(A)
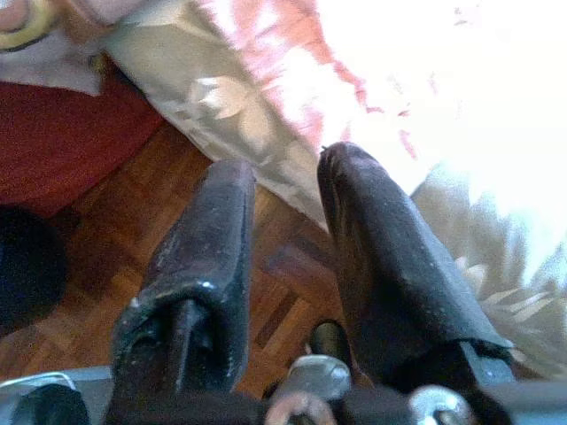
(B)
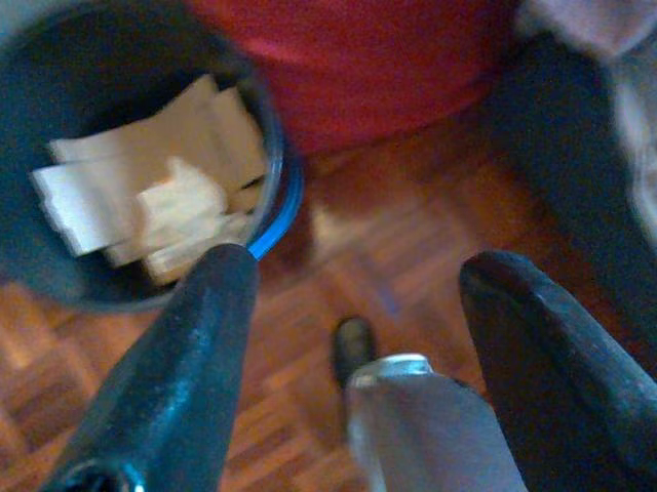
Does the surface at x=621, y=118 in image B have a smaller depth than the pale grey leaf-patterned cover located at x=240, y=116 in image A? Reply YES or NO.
NO
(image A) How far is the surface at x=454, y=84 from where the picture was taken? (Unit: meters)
0.255 meters
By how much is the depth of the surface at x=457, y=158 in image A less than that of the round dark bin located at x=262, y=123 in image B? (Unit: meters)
0.138 meters
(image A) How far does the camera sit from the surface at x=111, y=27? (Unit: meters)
0.297 meters
